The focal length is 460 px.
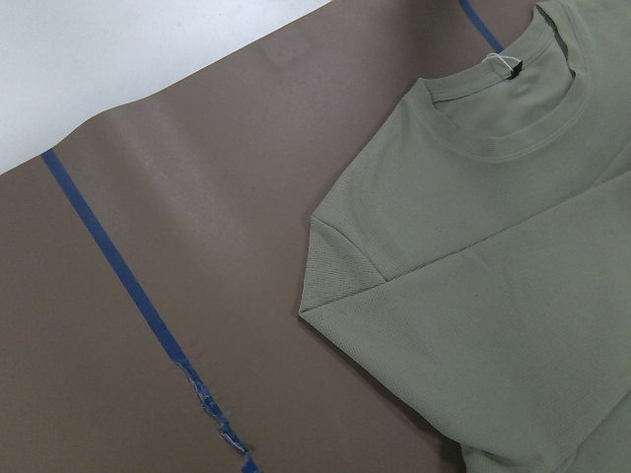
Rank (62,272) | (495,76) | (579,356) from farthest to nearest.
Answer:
(495,76) → (579,356) → (62,272)

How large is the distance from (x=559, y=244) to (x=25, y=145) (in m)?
0.524

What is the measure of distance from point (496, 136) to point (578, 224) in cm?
10.6

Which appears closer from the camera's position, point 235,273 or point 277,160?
point 235,273

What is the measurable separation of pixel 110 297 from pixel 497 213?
324 mm

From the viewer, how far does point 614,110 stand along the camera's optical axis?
1.451 feet

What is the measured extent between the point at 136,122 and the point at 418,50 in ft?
0.866

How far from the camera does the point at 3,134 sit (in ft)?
1.536

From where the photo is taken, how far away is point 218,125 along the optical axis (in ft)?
1.277

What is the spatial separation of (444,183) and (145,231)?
25.3 cm

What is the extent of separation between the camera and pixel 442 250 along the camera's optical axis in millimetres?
386

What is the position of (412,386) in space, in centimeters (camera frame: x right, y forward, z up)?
(7.5, 35.4, -11.4)

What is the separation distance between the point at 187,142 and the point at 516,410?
0.340m

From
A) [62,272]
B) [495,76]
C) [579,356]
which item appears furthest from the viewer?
[495,76]

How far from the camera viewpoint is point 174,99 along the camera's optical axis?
1.279 ft

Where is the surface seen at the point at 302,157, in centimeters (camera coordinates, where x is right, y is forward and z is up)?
(-1.2, 39.2, 7.0)

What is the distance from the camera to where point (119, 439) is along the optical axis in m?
0.323

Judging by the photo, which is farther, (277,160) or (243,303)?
(277,160)

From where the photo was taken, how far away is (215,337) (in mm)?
347

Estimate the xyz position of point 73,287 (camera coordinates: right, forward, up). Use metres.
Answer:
(-0.182, 0.343, -0.036)

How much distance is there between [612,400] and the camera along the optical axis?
369 mm

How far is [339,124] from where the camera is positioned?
404 millimetres

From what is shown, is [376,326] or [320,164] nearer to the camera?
[376,326]
